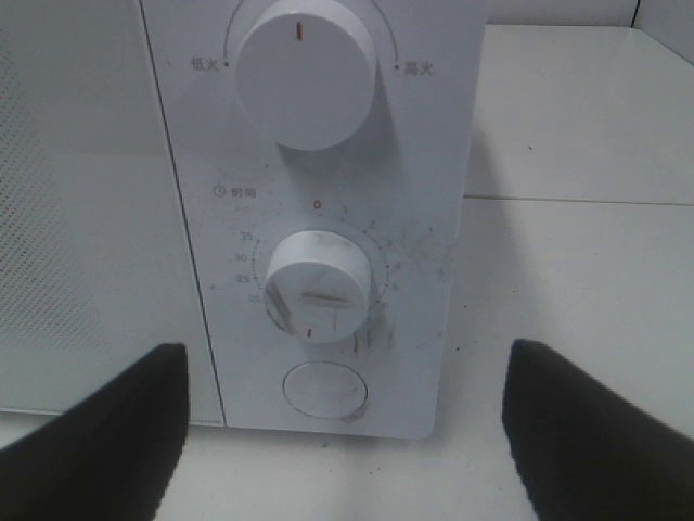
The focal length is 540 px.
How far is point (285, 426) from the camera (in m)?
0.243
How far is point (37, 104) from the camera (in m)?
0.167
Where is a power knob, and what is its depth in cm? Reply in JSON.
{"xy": [306, 71], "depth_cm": 13.7}
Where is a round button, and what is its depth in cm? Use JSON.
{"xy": [323, 392], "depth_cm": 22.8}
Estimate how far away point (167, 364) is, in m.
0.104
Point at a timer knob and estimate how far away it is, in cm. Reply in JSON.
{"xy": [320, 284], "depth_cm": 17.5}
